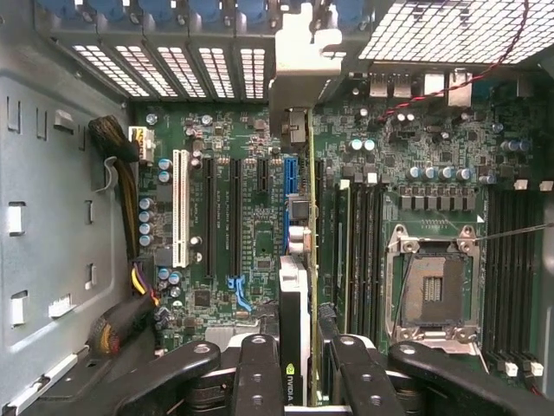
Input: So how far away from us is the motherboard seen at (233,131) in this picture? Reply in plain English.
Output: The estimated depth of the motherboard seen at (233,131) from the camera is 26.0 cm.
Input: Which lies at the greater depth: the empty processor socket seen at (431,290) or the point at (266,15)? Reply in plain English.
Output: Seen from the camera, of the empty processor socket seen at (431,290) and the point at (266,15) the further one is the empty processor socket seen at (431,290).
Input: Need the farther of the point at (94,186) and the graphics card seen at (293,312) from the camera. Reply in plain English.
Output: Comparing how far the point at (94,186) and the graphics card seen at (293,312) are from the camera, the farther is the point at (94,186).
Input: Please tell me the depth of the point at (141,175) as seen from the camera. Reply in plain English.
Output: The point at (141,175) appears at a camera distance of 25.9 cm.
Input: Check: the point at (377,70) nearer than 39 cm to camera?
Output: Yes.
